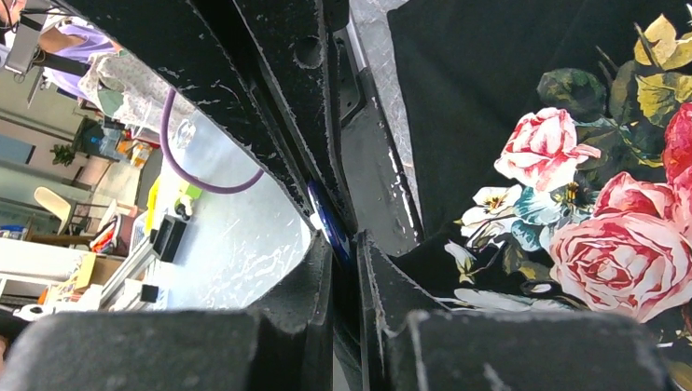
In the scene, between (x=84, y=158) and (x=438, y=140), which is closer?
(x=438, y=140)

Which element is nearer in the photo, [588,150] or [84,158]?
[588,150]

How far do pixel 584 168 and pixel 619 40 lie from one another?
0.262 ft

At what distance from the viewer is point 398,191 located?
0.33m

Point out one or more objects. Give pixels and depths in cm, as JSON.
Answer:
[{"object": "brooch", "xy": [331, 228], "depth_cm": 13.1}]

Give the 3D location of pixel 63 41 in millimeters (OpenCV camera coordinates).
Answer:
(-520, -285, 744)

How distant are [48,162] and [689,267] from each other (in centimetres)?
563.6

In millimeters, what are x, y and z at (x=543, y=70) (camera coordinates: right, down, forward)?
(130, -83, 262)

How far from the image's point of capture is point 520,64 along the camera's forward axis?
0.28 m

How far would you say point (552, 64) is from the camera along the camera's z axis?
257 millimetres

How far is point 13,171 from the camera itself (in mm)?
4497

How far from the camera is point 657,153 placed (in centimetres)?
20.0

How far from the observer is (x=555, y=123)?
0.797ft

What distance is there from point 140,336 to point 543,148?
25.5 cm

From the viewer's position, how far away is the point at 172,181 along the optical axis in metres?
0.81

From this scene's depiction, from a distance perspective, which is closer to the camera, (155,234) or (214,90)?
(214,90)

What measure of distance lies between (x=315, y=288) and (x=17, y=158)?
5.61 m

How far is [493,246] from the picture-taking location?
242mm
